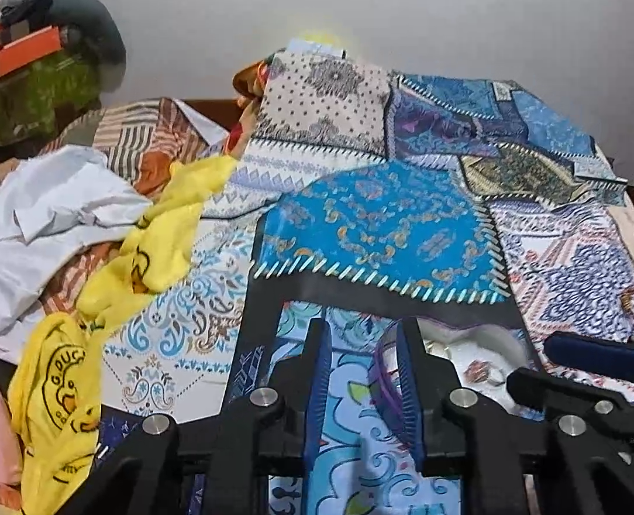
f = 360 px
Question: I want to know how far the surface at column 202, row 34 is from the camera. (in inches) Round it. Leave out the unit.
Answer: 48

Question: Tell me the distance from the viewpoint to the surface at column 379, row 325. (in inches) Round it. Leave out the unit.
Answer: 10

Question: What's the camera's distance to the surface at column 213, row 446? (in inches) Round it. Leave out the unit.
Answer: 3

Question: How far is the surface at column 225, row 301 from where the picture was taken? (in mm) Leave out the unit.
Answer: 272

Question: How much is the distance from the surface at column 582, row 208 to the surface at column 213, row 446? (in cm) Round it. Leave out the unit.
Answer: 44

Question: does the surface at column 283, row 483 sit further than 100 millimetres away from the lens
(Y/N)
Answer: Y

